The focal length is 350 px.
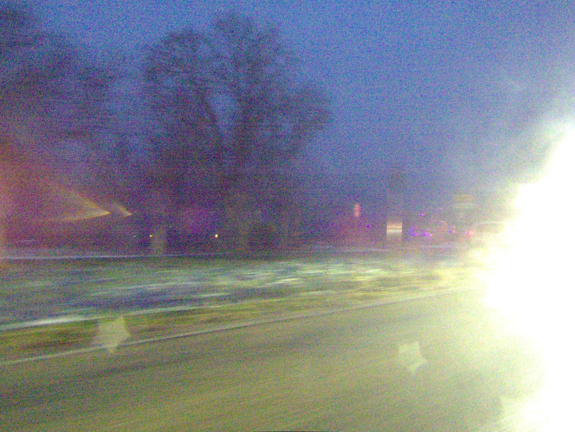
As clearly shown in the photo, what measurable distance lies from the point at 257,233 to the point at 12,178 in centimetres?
1445

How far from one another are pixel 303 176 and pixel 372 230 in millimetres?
16124

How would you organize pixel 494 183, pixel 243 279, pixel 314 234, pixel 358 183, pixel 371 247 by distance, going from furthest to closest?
pixel 314 234
pixel 358 183
pixel 371 247
pixel 494 183
pixel 243 279

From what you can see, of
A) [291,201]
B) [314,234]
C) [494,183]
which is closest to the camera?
[494,183]

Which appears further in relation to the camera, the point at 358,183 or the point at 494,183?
the point at 358,183

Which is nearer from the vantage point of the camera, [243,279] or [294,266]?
[243,279]

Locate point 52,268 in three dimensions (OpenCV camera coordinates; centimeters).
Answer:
(-657, 141, 1001)

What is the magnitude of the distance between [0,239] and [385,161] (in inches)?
434

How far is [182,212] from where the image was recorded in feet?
85.8

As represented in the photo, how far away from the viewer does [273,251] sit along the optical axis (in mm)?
16809

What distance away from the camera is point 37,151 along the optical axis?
34.4ft

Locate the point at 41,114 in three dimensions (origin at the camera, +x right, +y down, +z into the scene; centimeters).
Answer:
(-854, -338, 1247)

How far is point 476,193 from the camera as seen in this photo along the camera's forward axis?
14.4m

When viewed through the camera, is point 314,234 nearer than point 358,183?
No

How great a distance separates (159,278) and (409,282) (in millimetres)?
5746

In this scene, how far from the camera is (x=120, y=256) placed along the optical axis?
1375 cm

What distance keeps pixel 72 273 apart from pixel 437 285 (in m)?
8.92

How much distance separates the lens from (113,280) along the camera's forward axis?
802cm

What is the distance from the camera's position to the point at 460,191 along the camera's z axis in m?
14.7

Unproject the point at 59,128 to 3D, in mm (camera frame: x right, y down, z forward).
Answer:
(-7187, -2648, 11291)

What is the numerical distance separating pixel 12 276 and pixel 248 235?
49.6 feet

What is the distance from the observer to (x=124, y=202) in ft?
85.0

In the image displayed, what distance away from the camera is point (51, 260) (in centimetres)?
1274
